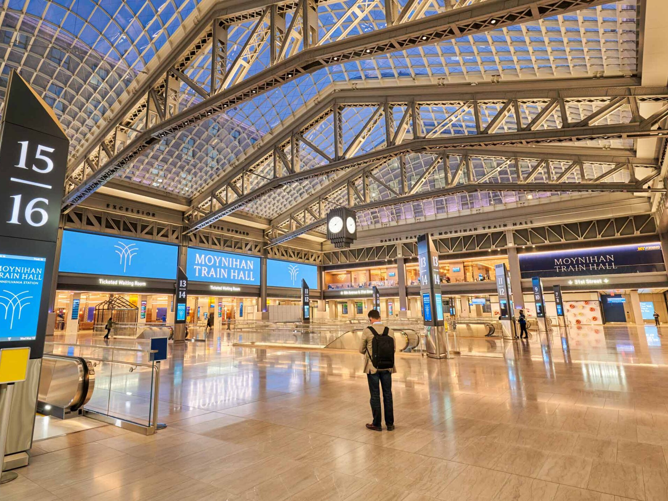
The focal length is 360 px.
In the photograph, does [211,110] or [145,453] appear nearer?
[145,453]

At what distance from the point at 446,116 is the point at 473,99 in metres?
9.75

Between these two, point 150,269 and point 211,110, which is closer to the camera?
point 211,110

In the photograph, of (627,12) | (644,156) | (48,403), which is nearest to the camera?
(48,403)

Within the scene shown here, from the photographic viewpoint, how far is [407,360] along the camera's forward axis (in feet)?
48.5

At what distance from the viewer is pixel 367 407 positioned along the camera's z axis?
7074 mm

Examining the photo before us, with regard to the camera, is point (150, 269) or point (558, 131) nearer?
point (558, 131)

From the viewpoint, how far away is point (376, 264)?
48812mm

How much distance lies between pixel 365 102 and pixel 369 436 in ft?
62.2

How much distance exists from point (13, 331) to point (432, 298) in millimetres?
14311

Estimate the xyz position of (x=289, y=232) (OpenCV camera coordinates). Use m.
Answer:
(-4.65, -1.82, 36.27)

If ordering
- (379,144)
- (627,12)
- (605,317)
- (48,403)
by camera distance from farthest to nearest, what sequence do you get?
1. (605,317)
2. (379,144)
3. (627,12)
4. (48,403)

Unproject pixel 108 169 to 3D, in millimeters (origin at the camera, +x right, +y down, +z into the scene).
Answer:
(-11921, -4245, 17917)

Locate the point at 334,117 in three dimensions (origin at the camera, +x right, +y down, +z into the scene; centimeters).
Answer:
(-11, -720, 1976)

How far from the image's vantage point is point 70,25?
562 inches

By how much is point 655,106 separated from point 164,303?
39120mm

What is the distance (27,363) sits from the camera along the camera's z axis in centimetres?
419

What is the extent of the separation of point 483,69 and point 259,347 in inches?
710

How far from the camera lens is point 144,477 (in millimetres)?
3829

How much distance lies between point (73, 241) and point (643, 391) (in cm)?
3157

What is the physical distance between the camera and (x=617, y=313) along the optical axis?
140 ft

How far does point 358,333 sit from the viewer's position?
18247 mm

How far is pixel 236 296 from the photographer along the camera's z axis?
124 ft
